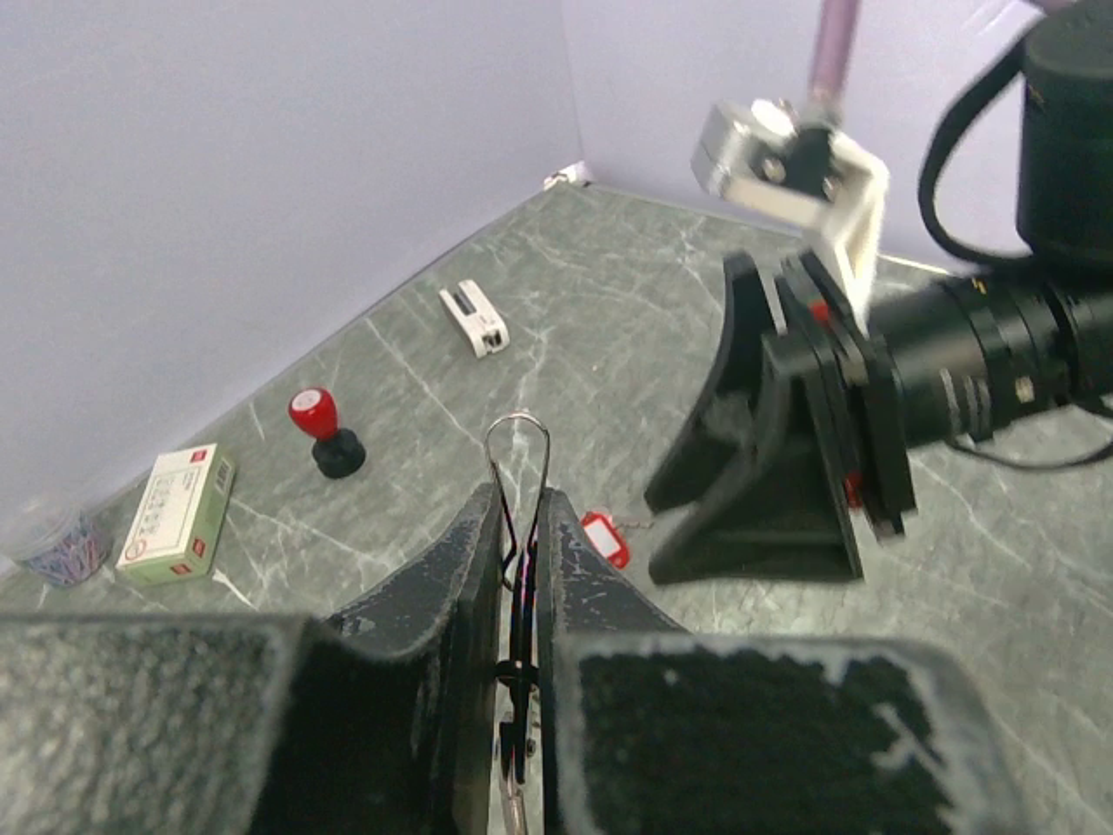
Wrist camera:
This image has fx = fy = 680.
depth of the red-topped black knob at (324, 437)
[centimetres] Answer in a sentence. From the viewpoint of this photo, the red-topped black knob at (324, 437) is 55.2 cm away.
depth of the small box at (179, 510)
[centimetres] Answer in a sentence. From the viewpoint of this photo, the small box at (179, 510) is 52.9 cm away.
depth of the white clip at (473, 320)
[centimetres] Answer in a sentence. From the viewpoint of this photo, the white clip at (473, 320) is 65.3 cm away.
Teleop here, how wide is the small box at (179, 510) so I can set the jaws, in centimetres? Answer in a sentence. The true width of the small box at (179, 510) is 6.6 cm.
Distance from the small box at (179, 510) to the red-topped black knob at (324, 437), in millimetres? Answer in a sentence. A string stretched from the red-topped black knob at (324, 437) to the small box at (179, 510) would measure 122 mm.
